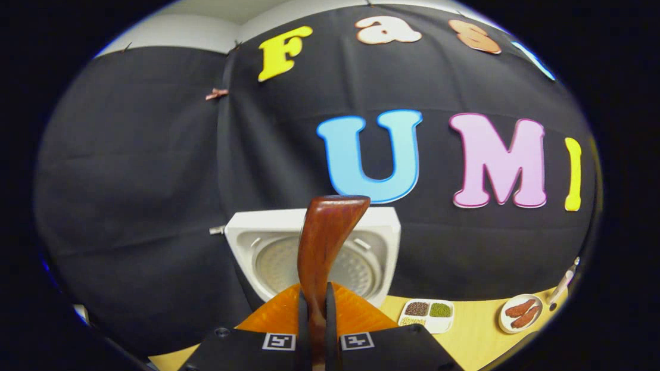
1. distance the spot at (401, 311) and the spot at (228, 139)
Answer in inches.
Approx. 38.3 inches.
2. How far off is the spot at (357, 88) from the spot at (319, 68)? Answer in inches.
Approx. 7.2 inches.
3. Can you tell how far the spot at (201, 195) is from the camera? Answer in inches.
Approx. 30.0 inches.
4. The spot at (190, 289) closer than 50 inches to the lens? Answer yes or no.
Yes.
5. Of the spot at (319, 68) and the spot at (191, 168), which one is farther from the camera?
The spot at (191, 168).
6. depth from camera for the spot at (357, 88)
Answer in inches.
Approx. 21.8 inches.
7. Next: depth of the spot at (228, 139) minus depth of the spot at (401, 311). Answer in inches.
Approx. 11.5 inches.
